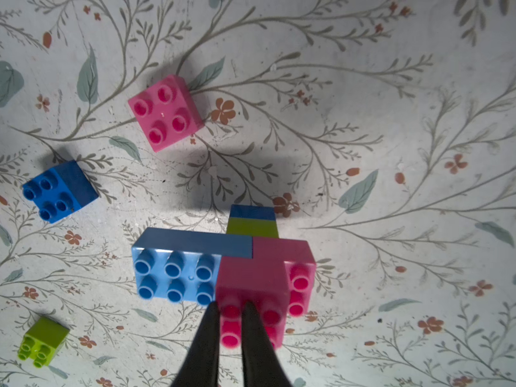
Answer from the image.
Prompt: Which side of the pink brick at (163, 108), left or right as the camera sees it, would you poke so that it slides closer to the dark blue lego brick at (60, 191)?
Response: Right

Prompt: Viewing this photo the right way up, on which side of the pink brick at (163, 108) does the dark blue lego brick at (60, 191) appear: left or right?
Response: Left

